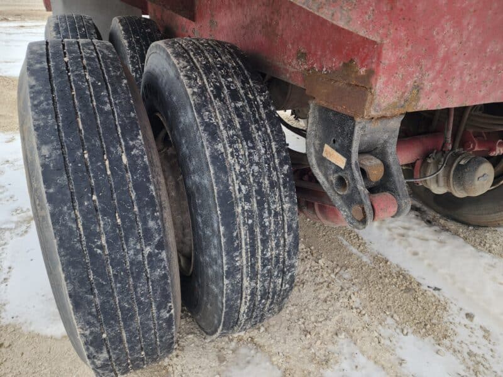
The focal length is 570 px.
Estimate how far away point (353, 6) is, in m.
1.272
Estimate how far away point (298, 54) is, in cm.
159.4
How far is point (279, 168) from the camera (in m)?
1.666
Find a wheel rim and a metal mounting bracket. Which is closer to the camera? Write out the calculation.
Wheel rim: at (174, 193), depth: about 188.9 cm
Metal mounting bracket: at (344, 161), depth: about 153.4 cm
Comparison: 153.4 < 188.9
Answer: metal mounting bracket
